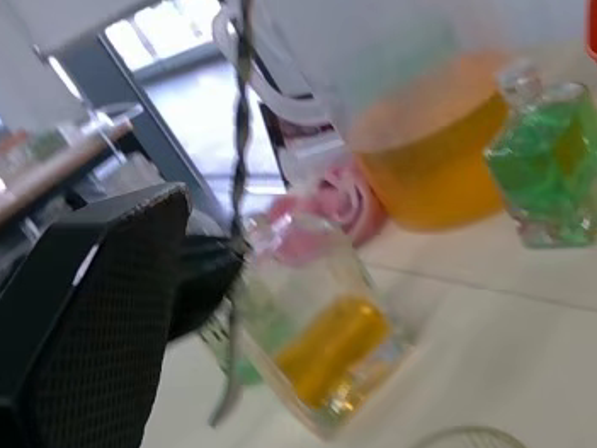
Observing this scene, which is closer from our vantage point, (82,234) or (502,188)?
(82,234)

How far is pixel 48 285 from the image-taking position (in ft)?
0.224

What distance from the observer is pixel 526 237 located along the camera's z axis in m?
0.489

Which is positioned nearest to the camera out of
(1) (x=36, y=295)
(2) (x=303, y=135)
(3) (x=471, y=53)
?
(1) (x=36, y=295)

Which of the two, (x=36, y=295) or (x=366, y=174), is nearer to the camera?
(x=36, y=295)

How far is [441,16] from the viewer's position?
510 millimetres

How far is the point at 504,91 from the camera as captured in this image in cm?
47.1

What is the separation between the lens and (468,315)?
18.72 inches

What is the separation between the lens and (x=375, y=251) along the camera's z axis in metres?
0.613

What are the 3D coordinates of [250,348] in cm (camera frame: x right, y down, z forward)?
(-3.0, 8.0, 45.1)

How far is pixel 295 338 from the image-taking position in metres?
0.447

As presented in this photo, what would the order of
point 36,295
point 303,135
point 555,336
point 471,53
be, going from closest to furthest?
point 36,295 < point 555,336 < point 471,53 < point 303,135

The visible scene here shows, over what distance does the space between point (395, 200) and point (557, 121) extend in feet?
0.598

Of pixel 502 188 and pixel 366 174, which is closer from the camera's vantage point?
pixel 502 188

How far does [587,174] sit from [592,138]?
0.028 metres

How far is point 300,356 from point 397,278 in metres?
0.144

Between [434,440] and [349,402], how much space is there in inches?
7.34

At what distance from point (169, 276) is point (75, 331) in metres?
0.027

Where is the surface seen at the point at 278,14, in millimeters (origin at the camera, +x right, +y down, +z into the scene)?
(-18, -175, 550)

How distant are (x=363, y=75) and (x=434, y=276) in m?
0.172

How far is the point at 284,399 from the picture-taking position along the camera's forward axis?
46.6 centimetres

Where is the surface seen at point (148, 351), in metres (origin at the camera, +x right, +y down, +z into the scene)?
(-0.018, 0.015, 0.086)

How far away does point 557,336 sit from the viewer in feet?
1.356
